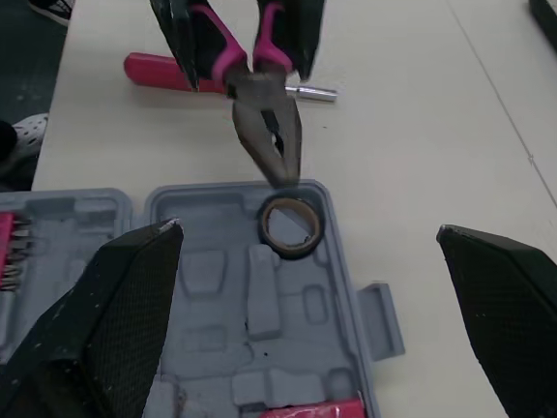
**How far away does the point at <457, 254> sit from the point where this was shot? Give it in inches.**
About 3.7 inches from the camera.

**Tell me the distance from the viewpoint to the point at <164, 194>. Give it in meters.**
It's roughly 0.242 meters from the lens.

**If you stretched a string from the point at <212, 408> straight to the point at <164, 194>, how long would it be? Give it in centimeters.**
I'd say 12.7 centimeters.

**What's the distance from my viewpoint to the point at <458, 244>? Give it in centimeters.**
The camera is 9.2 centimeters from the point at <458, 244>.

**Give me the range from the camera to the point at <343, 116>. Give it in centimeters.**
I'd say 31.3 centimeters.

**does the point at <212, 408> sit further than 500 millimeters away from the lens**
no

